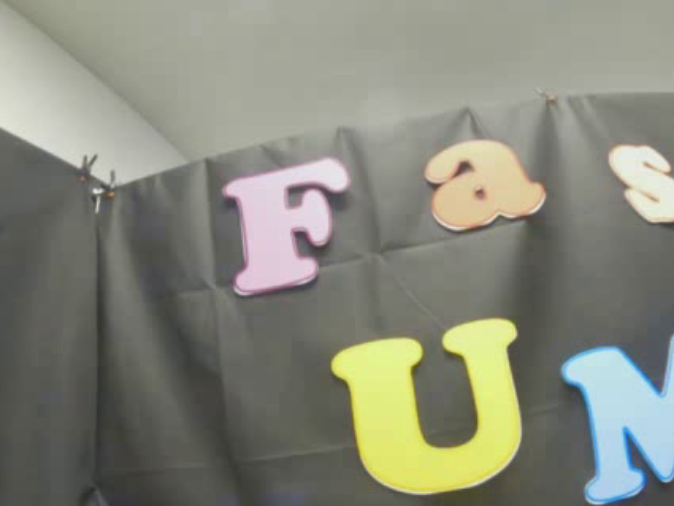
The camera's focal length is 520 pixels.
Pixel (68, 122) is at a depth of 2.18 m.
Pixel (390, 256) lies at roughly 1.09 m from the camera.
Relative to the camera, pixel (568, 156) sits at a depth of 1.14 m.
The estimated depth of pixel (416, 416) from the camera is 0.87 m.
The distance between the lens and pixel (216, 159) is 1.38 m.
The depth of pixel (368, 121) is 1.34 m.
